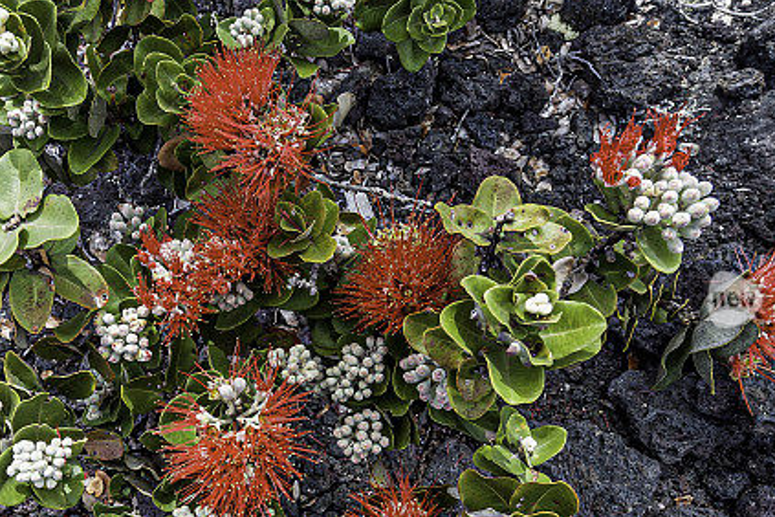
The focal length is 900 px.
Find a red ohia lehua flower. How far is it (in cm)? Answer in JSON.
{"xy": [250, 123], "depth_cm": 47.1}
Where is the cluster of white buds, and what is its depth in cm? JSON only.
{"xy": [669, 198], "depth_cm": 42.8}
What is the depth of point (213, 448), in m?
0.462
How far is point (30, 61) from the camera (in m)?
0.456
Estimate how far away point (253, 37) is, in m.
0.519
